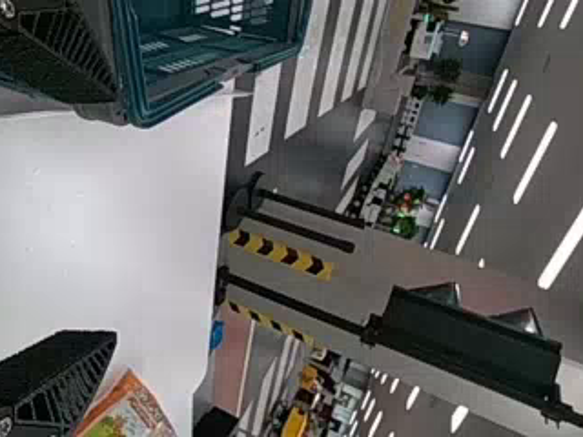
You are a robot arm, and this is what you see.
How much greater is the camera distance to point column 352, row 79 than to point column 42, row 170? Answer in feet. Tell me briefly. By about 15.5 feet.
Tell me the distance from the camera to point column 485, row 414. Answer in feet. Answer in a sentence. Its depth is about 8.9 feet.
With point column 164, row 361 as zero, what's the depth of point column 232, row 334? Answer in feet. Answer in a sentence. It's 10.1 feet deeper.
